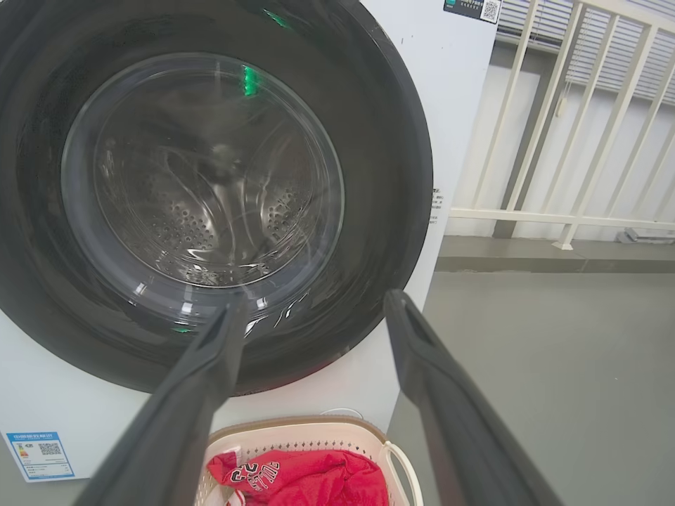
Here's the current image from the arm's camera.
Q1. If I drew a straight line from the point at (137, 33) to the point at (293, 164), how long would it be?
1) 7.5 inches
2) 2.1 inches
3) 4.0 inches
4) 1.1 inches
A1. 1)

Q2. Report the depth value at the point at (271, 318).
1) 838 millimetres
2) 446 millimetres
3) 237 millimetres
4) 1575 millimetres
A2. 2)

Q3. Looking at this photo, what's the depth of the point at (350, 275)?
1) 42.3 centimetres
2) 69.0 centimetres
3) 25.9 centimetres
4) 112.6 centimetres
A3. 1)

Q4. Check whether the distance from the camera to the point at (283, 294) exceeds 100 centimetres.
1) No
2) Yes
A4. 1)

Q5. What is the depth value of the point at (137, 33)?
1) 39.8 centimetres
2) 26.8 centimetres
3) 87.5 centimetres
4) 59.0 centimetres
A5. 2)

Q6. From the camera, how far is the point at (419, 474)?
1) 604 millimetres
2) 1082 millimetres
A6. 1)

